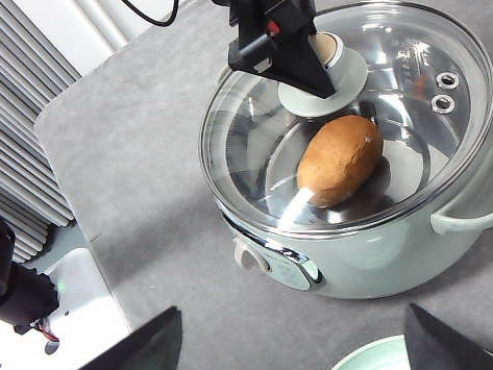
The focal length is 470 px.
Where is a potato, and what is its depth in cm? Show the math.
Location: (341, 161)
Edge pixels: (310, 190), (371, 122)
Apparent size = √((371 - 310)² + (190 - 122)²) = 91 px
Actual size ≈ 8.2 cm
Distance from the camera = focal length · actual size / apparent size = 470 · 8.2 / 91 = 42.4 cm
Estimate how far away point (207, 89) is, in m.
0.676
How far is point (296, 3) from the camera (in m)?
0.298
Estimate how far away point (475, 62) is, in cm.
36.0
